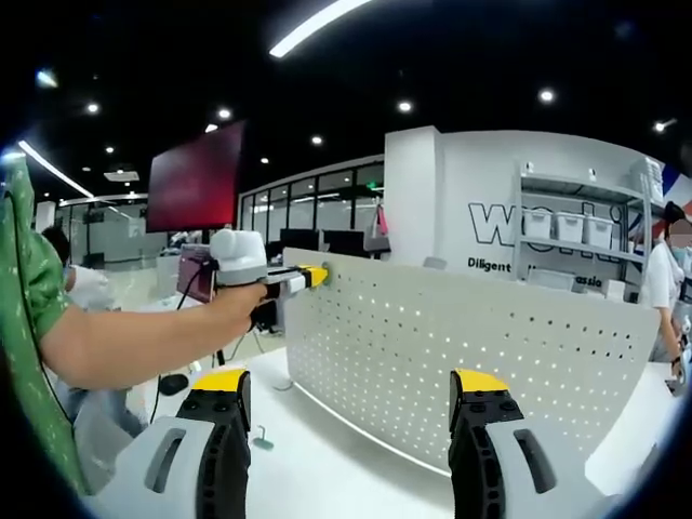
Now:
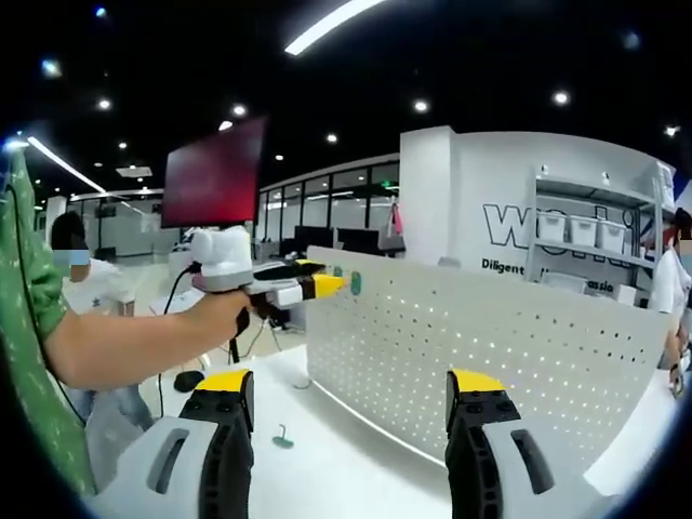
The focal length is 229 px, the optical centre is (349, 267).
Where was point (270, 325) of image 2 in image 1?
[258, 329]
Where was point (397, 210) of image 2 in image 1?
[382, 211]
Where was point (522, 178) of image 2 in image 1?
[508, 177]
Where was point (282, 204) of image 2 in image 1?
[269, 207]
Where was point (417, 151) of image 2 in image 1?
[402, 152]
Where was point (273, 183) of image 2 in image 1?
[258, 186]
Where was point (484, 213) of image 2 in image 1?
[470, 212]
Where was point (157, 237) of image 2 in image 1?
[144, 242]
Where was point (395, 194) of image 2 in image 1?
[380, 194]
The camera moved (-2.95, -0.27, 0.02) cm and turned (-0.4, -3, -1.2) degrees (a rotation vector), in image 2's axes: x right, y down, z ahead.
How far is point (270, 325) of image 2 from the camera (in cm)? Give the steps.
Same point in image 1: (258, 329)
Lens distortion: too large to triangulate
Estimated depth ≈ 251.9 cm
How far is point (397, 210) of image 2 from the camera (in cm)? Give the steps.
Same point in image 1: (382, 211)
Lens distortion: small
Corrected for the turn = (382, 211) rotated by (0.4, 3, 1.2) degrees = (396, 210)
Shift in x = 396 - 397 = -1 px, too small to triangulate
Estimated depth ≈ 271.5 cm
